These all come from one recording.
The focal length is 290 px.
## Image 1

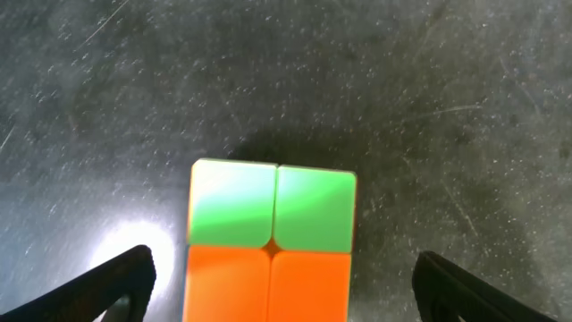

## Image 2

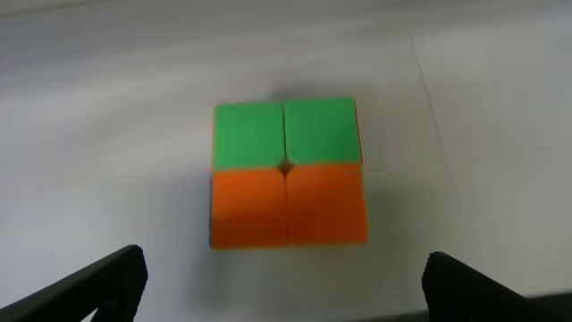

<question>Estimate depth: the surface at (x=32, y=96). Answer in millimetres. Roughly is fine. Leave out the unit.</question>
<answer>224</answer>
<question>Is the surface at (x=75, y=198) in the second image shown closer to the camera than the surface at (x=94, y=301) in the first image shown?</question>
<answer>No</answer>
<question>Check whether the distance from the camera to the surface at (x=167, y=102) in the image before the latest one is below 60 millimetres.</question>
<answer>No</answer>
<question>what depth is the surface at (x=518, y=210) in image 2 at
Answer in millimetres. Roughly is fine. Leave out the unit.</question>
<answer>176</answer>
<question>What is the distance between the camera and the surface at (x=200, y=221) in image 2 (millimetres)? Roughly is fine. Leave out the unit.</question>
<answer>187</answer>
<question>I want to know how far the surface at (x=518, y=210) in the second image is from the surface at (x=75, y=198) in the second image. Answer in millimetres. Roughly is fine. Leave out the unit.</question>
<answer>284</answer>
